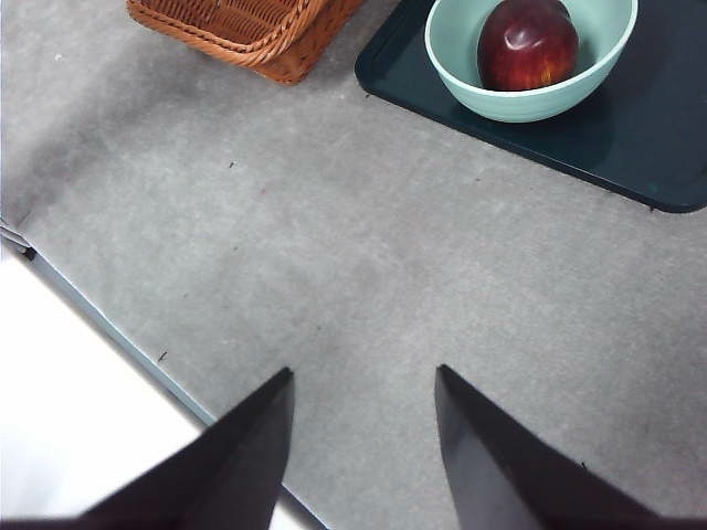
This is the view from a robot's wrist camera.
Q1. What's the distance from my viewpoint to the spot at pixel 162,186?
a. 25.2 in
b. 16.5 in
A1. b

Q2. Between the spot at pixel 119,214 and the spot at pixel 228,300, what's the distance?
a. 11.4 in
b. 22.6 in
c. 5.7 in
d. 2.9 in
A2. c

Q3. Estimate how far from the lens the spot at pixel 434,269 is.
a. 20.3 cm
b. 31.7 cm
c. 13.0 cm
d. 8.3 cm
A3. b

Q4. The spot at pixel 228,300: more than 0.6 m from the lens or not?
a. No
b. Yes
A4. a

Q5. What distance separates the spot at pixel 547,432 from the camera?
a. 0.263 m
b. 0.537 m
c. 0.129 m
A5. a

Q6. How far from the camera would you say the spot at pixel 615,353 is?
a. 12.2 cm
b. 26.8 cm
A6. b

